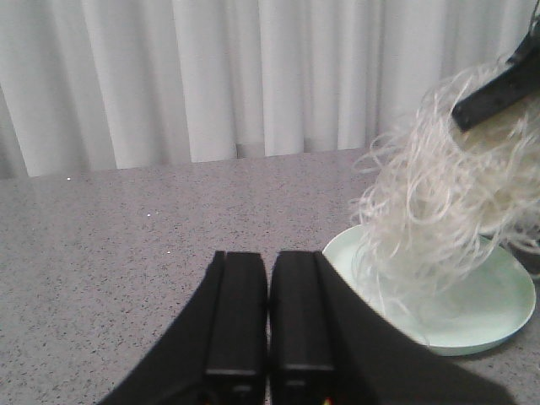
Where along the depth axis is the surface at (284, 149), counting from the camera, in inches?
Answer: That's 29.2 inches.
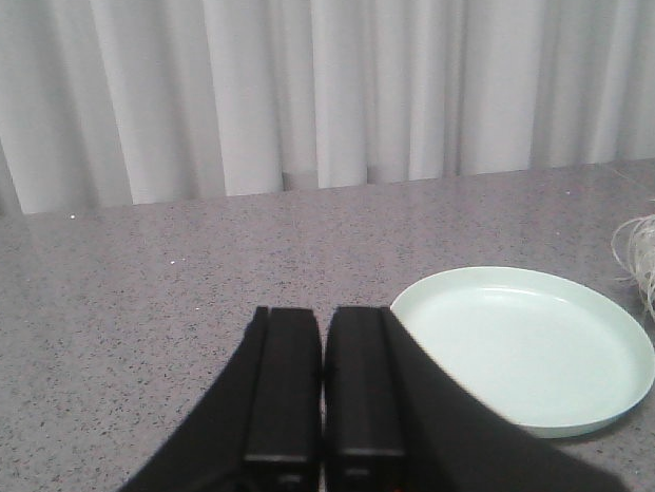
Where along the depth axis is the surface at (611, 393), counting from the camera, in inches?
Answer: That's 13.8 inches.
